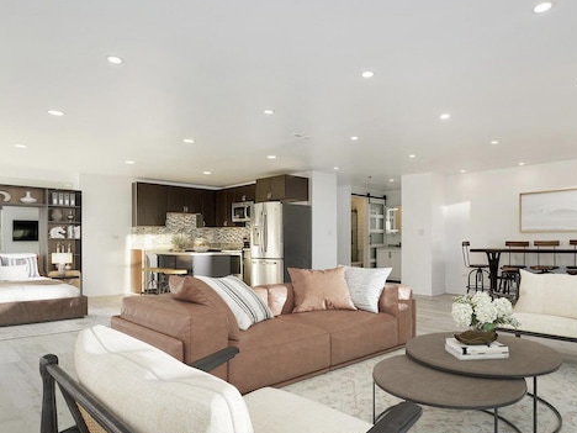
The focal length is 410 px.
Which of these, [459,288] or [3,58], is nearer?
[3,58]

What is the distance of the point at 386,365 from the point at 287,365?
2.86 ft

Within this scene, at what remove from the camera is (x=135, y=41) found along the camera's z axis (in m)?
2.97

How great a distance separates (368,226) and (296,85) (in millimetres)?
8049

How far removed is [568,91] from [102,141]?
550 cm

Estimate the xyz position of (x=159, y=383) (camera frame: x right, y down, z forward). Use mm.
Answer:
(-269, 351, 867)

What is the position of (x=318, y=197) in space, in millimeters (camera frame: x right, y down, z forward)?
(613, -356, 8248)

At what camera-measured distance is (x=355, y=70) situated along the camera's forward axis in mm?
3353

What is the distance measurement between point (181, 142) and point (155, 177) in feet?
11.1

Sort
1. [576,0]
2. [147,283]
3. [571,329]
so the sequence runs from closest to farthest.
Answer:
[576,0] → [571,329] → [147,283]

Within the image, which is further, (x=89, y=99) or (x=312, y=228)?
(x=312, y=228)

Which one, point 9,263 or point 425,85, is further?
point 9,263

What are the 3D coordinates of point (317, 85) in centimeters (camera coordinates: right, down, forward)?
(26, -113, 369)

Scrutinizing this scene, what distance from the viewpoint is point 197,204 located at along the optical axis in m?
9.83

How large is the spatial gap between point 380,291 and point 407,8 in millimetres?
2468

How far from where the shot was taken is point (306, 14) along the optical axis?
257cm

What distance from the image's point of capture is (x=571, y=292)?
357 centimetres

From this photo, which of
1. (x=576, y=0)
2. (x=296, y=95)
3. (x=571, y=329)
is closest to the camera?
(x=576, y=0)

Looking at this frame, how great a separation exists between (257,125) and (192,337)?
9.92ft

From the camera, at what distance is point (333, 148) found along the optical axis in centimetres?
612

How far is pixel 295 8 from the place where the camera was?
251cm

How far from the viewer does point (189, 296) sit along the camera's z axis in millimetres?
2925

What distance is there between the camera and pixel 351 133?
529cm
